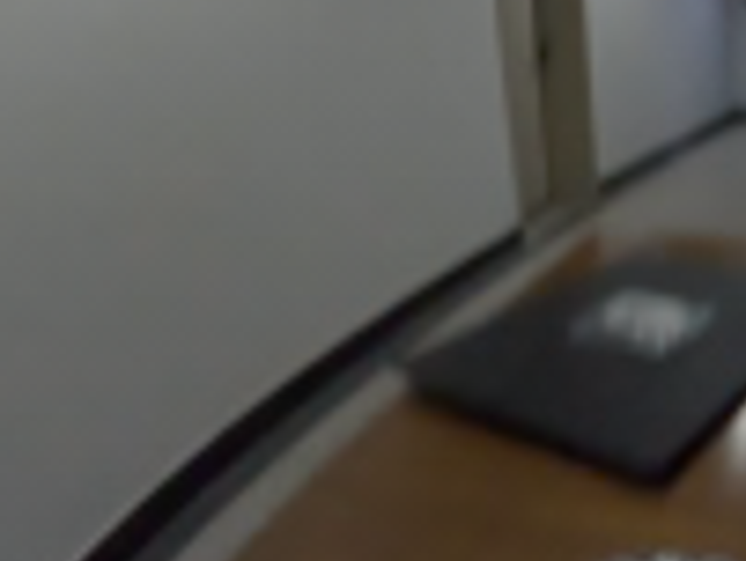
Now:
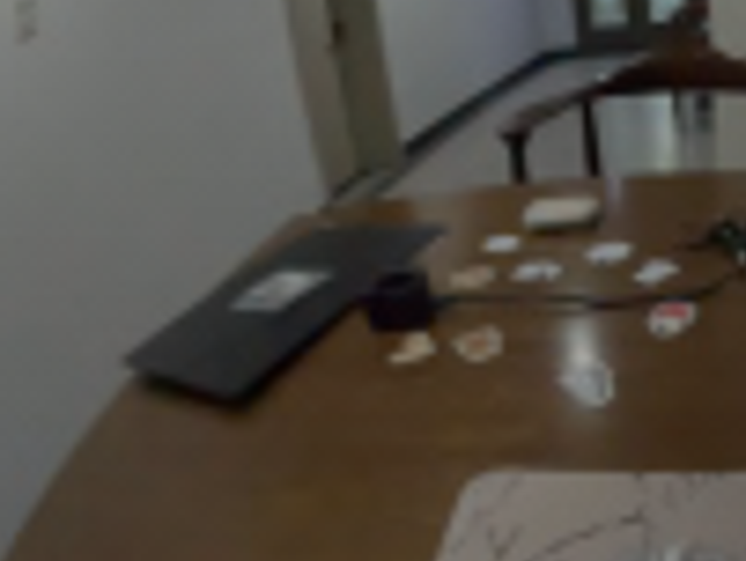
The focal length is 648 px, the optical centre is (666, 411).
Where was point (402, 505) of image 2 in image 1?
out of view
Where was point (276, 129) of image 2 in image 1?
[478, 141]
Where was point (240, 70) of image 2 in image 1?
[446, 71]
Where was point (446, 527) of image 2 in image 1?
out of view
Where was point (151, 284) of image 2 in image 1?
[328, 274]
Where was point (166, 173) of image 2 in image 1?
[359, 161]
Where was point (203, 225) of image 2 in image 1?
[392, 224]
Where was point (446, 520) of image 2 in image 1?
out of view
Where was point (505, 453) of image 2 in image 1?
out of view
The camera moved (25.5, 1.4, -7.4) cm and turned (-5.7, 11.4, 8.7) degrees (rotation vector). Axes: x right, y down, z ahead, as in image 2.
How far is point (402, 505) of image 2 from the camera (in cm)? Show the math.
In image 1: out of view, so can't triangulate
Depth by eye ≈ 33.6 cm
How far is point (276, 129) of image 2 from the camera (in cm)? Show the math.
In image 1: (478, 141)
Lens distortion: too large to triangulate
Depth by eye ≈ 234.5 cm
